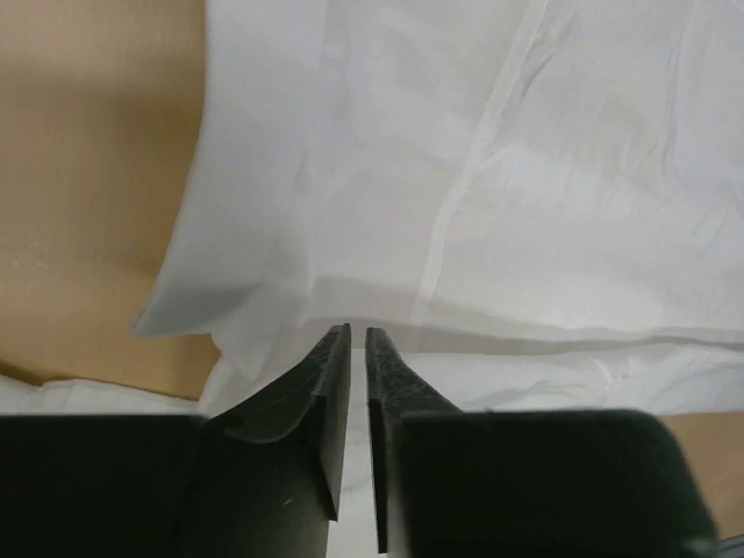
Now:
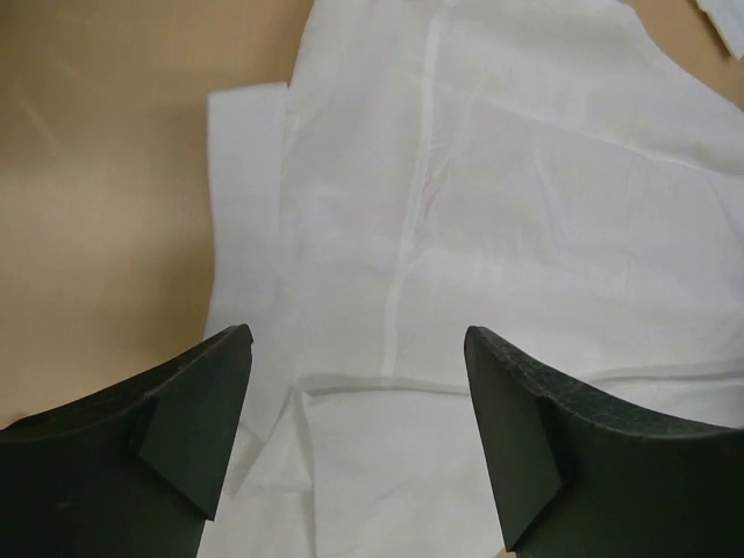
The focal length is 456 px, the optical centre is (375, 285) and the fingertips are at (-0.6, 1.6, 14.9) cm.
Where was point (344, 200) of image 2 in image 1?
[418, 43]
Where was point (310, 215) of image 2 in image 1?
[366, 58]
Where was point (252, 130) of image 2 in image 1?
out of view
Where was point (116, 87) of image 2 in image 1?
out of view
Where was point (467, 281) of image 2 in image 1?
[545, 198]
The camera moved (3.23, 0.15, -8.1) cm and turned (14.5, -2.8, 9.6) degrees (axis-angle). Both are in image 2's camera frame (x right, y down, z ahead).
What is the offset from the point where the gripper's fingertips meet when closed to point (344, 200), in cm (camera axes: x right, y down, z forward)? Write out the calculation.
Match in image 1: (418, 43)
Lens distortion: small
With the camera's turn undone = (418, 43) rotated by (-14.5, 2.8, -9.6) degrees = (407, 170)
Shift in x = 407 - 344 = 63 px
Pixels from centre = 407 - 375 = 32 px
Depth = (focal length * move right - pixels from centre * move ahead) / shift = (456 * 3.23 - 32 * (-8.1)) / 63 = (1472.88 - (-259.2)) / 63 = 1732.08 / 63 = 27.5 cm
Right of the camera = (x - centre x) * depth / focal length = (344 - 375) * 27.5 / 456 = -1.9 cm
Down from the camera = (y - centre y) * depth / focal length = (200 - 285) * 27.5 / 456 = -5.1 cm
From the fingertips = (right, down, depth) - fingertips = (-1.9, -5.1, 27.5) - (-0.6, 1.6, 14.9) = (-1.3, -6.7, 12.6) cm
Between the fingers? no
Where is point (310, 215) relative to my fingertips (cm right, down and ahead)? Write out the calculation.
Match in image 1: (366, 58)
Lens distortion: small
With the camera's turn undone = (366, 58) rotated by (-14.5, 2.8, -9.6) degrees = (363, 190)
Shift in x = 363 - 310 = 53 px
Pixels from centre = 363 - 375 = -12 px
Depth = (focal length * move right - pixels from centre * move ahead) / shift = (456 * 3.23 - (-12) * (-8.1)) / 53 = (1472.88 - 97.2) / 53 = 1375.68 / 53 = 26.0 cm
Right of the camera = (x - centre x) * depth / focal length = (310 - 375) * 26.0 / 456 = -3.7 cm
Down from the camera = (y - centre y) * depth / focal length = (215 - 285) * 26.0 / 456 = -4.0 cm
From the fingertips = (right, down, depth) - fingertips = (-3.7, -4.0, 26.0) - (-0.6, 1.6, 14.9) = (-3.1, -5.6, 11.1) cm
Between the fingers? no
